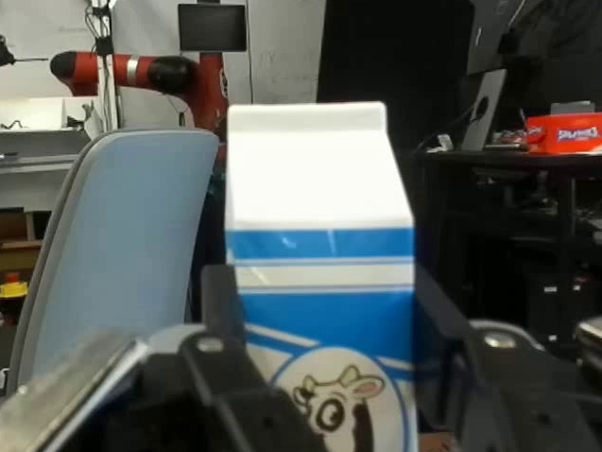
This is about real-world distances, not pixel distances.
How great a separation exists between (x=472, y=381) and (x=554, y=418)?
0.024 metres

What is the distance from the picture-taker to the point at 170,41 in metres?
2.355

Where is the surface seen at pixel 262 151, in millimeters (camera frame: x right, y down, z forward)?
(-10, -18, 172)

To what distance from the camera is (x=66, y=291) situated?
31.05 inches

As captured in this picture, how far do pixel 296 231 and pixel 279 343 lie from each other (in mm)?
25

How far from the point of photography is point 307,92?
2449mm

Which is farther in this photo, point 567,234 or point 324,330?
point 567,234

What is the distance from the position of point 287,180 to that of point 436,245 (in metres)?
1.705

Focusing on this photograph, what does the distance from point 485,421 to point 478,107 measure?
145.5 centimetres

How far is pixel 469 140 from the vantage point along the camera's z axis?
1.482 meters

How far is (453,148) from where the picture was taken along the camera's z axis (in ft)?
4.998

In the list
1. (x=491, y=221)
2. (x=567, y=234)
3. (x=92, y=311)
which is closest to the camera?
(x=92, y=311)

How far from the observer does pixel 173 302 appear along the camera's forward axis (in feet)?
3.336

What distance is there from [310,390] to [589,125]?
1.059 metres

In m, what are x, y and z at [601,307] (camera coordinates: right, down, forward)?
(0.480, 0.134, 1.211)

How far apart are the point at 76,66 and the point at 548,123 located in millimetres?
1440

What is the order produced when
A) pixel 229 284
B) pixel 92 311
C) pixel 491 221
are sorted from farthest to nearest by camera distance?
pixel 491 221 → pixel 92 311 → pixel 229 284

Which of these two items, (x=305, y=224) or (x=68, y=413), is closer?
(x=68, y=413)

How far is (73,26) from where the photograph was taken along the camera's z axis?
2.462m

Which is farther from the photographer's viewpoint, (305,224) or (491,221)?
(491,221)

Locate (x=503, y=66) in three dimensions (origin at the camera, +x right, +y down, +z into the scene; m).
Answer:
(0.404, -0.324, 1.495)

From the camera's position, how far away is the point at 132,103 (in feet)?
7.012

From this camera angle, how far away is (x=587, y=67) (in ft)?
4.416
